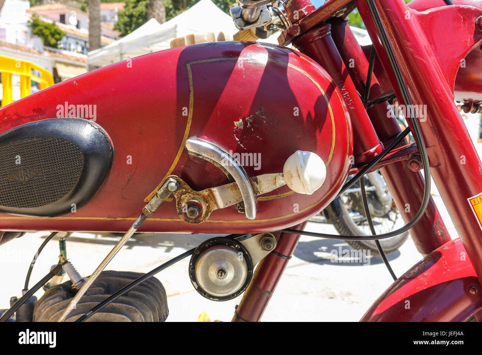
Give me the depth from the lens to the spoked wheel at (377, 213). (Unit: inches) Roughly 128.7 inches
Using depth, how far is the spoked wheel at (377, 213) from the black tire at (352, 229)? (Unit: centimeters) Roughly 48.4 centimeters
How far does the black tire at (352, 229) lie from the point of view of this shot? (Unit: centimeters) Roughly 285.5 centimeters
